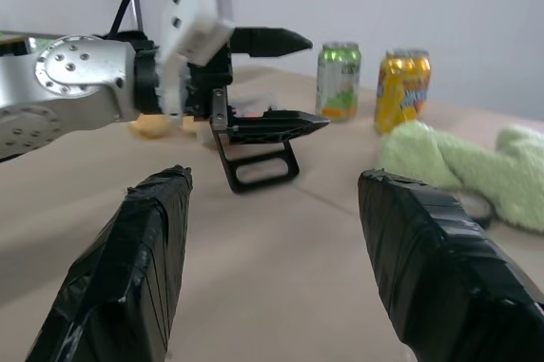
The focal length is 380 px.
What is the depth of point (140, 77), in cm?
27.8
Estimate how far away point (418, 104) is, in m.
0.439
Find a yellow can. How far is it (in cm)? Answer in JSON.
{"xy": [405, 69], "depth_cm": 43.1}
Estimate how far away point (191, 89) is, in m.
0.292
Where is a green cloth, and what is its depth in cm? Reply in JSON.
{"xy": [424, 154], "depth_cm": 35.3}
